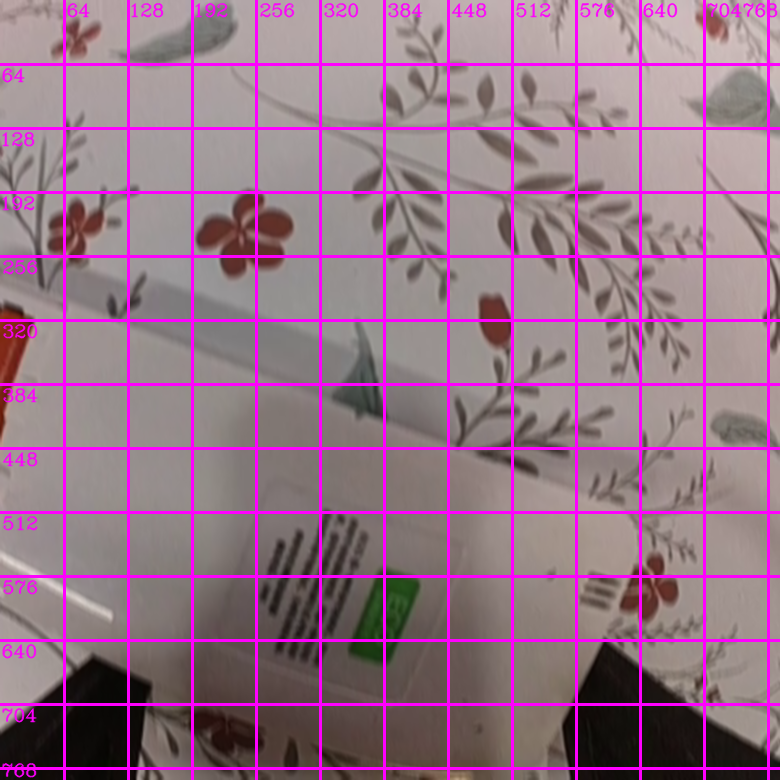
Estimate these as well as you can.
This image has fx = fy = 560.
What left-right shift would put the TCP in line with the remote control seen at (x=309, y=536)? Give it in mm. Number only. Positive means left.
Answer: 6
